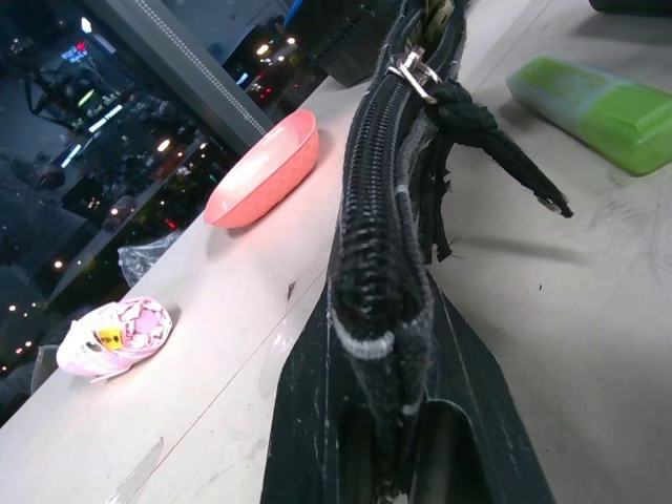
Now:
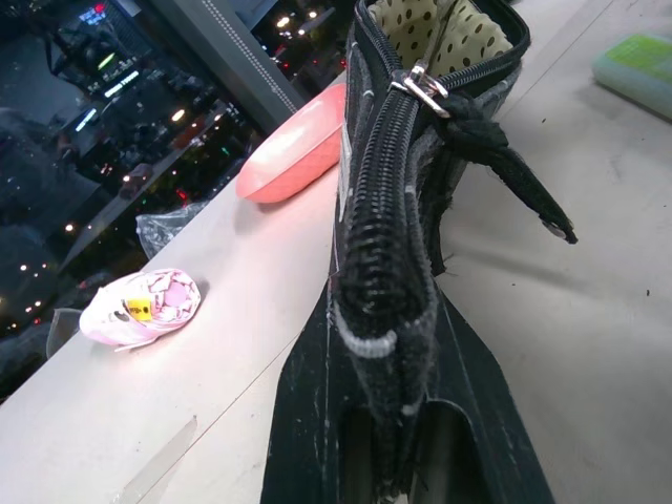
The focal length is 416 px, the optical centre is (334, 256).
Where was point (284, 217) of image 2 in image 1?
[249, 241]
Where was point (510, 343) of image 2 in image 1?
hidden
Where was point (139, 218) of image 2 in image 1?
[120, 250]
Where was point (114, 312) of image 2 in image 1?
[87, 343]
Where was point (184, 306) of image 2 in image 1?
[155, 332]
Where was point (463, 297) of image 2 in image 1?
hidden
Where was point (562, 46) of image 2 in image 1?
[489, 66]
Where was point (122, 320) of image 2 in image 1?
[94, 351]
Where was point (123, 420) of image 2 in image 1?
[97, 449]
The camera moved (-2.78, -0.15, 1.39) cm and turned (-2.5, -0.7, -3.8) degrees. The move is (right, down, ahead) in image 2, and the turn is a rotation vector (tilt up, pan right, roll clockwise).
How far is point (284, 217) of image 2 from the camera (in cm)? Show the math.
In image 1: (249, 241)
Lens distortion: small
Corrected for the turn = (249, 241) rotated by (2.5, 0.7, 3.8) degrees = (256, 217)
Parallax in x = 256 - 284 = -28 px
Pixels from centre = 256 - 334 = -78 px
Depth = (focal length * move right - pixels from centre * move ahead) / parallax = (416 * (-2.78) - (-78) * 1.39) / (-28) = (-1156.48 - (-108.42)) / (-28) = -1048.06 / (-28) = 37.4 cm
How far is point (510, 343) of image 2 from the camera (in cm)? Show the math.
In image 1: hidden, so can't triangulate
Depth ~ 14.0 cm
